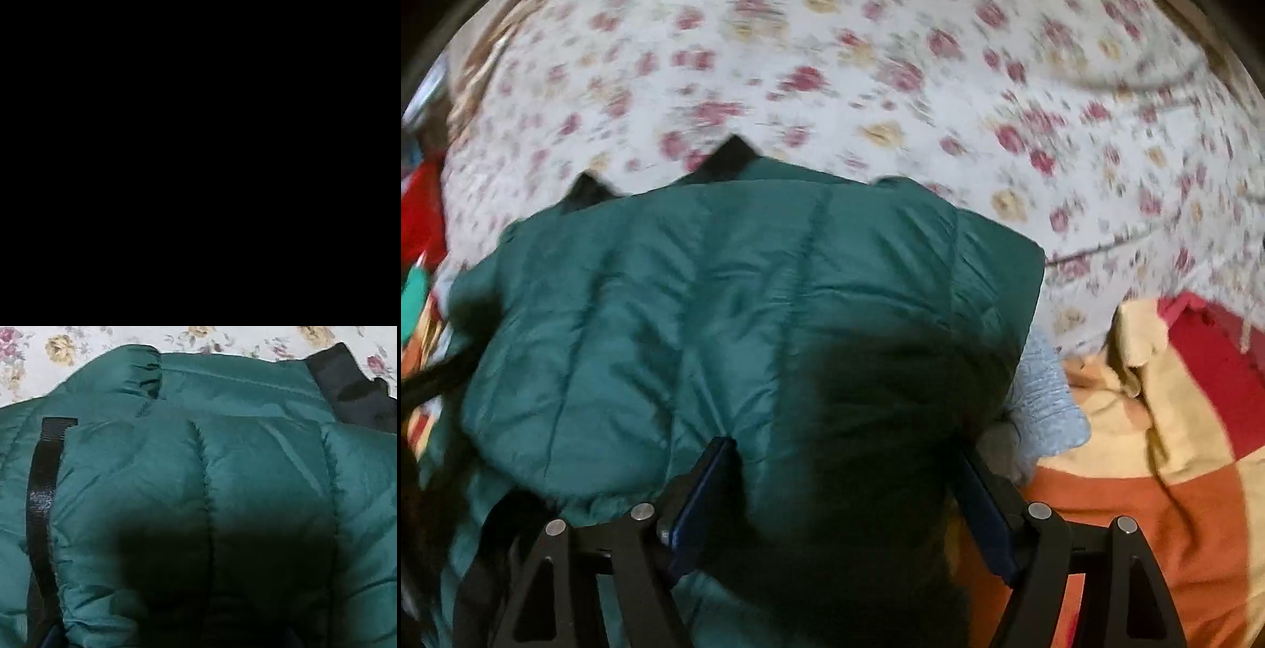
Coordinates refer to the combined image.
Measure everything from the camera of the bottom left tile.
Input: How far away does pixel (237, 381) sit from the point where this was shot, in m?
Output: Roughly 0.172m.
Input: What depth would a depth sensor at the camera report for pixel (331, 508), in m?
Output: It's 0.105m away.
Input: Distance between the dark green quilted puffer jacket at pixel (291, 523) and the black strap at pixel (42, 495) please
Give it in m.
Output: They're about 0.073m apart.
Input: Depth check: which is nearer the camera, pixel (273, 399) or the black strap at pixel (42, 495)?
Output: Should be the black strap at pixel (42, 495).
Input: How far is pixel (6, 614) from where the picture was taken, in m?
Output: About 0.104m from the camera.
